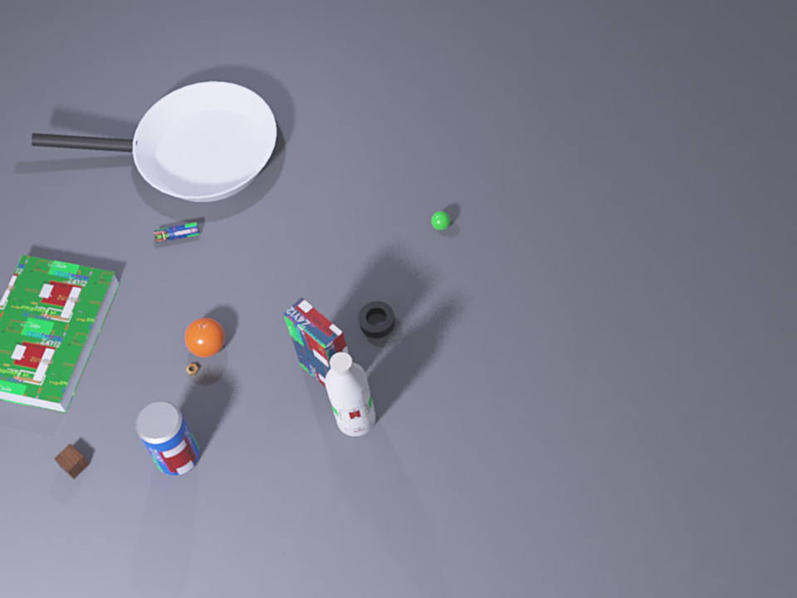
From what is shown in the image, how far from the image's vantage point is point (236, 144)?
2.31 m

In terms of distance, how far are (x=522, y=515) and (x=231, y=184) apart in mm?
747

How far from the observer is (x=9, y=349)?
2105mm

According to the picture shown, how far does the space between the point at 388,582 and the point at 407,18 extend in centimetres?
102.9

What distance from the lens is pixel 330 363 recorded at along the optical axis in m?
1.88

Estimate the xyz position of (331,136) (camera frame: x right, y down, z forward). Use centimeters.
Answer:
(-11.2, -27.2, 229.9)

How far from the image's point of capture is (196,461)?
2007 mm

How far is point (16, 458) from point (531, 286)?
32.31 inches

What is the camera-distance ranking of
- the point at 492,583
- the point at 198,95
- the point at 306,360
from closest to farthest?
the point at 492,583, the point at 306,360, the point at 198,95

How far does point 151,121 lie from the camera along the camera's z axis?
7.575 feet

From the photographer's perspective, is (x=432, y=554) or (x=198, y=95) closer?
(x=432, y=554)

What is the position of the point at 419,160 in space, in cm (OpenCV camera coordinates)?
(3.5, -22.8, 225.7)

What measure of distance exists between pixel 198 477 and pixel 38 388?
0.29m

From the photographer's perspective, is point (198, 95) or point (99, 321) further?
point (198, 95)

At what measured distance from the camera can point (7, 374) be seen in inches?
81.99

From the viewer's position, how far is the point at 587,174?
2.21 metres

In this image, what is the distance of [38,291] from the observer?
84.79 inches

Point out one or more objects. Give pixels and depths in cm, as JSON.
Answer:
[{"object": "ball", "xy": [440, 220], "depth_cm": 216.0}, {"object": "bottle", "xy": [349, 395], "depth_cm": 190.5}]
